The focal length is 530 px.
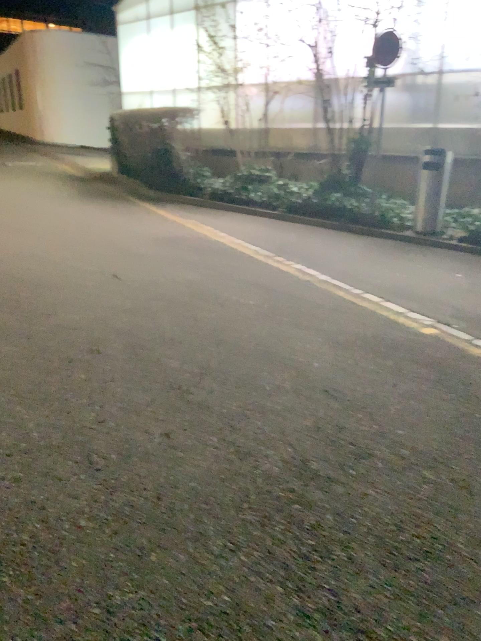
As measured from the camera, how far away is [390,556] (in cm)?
192

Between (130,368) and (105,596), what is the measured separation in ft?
5.47

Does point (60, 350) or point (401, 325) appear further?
point (401, 325)

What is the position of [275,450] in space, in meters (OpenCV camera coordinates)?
(0.17, 0.64, 2.51)

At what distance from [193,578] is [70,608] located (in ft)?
1.29

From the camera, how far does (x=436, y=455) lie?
2.52m

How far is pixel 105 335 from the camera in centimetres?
371

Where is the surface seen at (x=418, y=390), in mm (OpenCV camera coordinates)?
(1055, 455, 3146)

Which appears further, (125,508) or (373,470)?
(373,470)

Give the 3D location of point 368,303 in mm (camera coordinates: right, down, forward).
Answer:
(1112, -91, 4609)

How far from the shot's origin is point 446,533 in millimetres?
2021

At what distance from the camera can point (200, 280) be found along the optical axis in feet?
16.2

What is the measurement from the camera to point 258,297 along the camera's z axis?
4574 millimetres

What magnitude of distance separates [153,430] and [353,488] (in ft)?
3.25

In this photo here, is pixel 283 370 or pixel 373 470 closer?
pixel 373 470

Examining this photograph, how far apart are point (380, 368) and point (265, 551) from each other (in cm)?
179

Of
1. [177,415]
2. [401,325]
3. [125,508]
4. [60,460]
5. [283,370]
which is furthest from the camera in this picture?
[401,325]

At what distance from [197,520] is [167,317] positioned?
219 centimetres

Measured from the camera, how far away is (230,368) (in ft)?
10.9

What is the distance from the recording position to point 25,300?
4.28 meters

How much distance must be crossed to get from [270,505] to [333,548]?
0.31 metres

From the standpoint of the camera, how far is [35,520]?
2.02 metres

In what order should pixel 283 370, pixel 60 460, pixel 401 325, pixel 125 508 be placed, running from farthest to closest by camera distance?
pixel 401 325 → pixel 283 370 → pixel 60 460 → pixel 125 508
